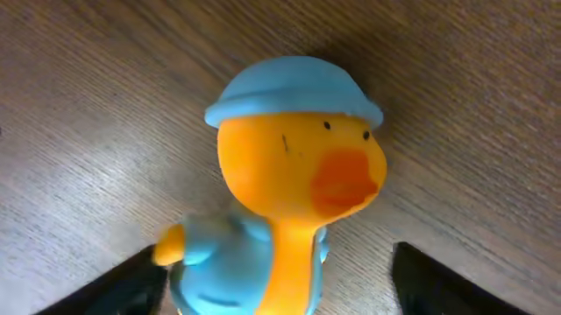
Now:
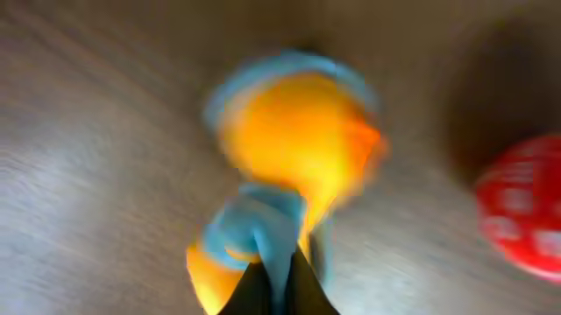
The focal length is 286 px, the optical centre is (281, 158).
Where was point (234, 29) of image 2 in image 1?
[342, 21]
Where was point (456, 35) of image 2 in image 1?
out of view
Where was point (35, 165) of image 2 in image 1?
[103, 167]
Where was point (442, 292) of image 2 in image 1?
out of view
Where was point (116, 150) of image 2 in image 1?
[186, 157]
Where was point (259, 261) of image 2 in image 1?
on the gripper
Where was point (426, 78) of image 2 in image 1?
out of view
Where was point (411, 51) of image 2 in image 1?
out of view
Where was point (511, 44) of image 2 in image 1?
out of view
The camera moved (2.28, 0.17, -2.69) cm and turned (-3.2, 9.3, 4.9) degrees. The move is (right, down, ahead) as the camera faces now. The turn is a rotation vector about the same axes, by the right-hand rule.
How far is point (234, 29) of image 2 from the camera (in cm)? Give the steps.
Match in image 1: (342, 21)
Lens distortion: small
Without the rotation = (342, 21) rotated by (3.2, -9.3, -4.9) degrees = (283, 1)
Parallax in x = 283 - 234 = 49 px
Pixels from centre = 283 - 281 = 2 px
Depth = (focal length * move right - pixels from centre * move ahead) / parallax = (286 * 2.28 - 2 * (-2.69)) / 49 = (652.08 - (-5.38)) / 49 = 657.46 / 49 = 13.4 cm
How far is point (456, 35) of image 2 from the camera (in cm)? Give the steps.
Match in image 1: out of view, so can't triangulate
Estimated depth ~ 13.3 cm
